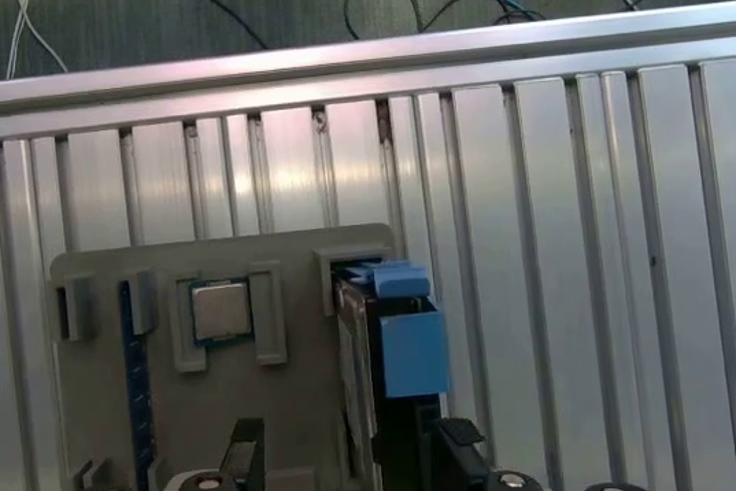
estimated width of the square silver processor chip @ 222,306 - 3.1 centimetres
measured depth of the square silver processor chip @ 222,306 - 31.4 centimetres
